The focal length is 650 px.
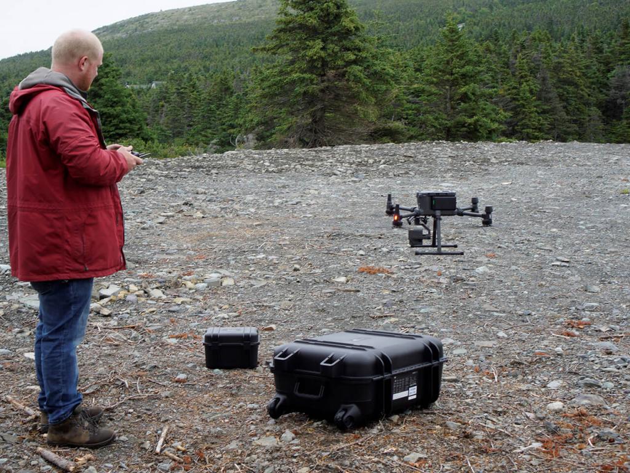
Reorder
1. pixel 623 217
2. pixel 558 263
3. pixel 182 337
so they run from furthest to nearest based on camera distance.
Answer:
pixel 623 217
pixel 558 263
pixel 182 337

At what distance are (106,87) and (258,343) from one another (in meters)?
35.8

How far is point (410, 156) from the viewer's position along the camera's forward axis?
1555 cm

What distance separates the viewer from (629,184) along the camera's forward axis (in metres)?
12.5

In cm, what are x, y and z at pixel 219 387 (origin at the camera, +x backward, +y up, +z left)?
(-396, -92, 58)

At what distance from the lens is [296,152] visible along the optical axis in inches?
643

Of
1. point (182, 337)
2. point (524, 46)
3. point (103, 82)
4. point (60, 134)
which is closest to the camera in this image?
point (60, 134)

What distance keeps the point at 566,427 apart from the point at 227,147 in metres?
69.0

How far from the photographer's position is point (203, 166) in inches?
580

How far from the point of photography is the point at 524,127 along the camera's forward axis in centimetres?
5094

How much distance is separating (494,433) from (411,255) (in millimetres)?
4430

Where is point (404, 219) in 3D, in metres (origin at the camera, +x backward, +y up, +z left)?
(-10.19, 0.27, -1.40)

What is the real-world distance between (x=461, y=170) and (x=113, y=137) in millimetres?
26294

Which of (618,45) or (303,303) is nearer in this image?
(303,303)

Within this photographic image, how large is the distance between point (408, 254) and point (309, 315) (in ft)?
8.11

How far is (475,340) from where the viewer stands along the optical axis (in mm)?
4754

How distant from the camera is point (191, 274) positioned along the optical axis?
6.78 metres

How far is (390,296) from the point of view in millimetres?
5969

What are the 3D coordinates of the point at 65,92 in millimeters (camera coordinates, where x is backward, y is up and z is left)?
(-2908, 643, 1117)

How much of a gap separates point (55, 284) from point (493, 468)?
82.9 inches

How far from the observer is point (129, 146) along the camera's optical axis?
343 centimetres

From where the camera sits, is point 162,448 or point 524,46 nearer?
point 162,448
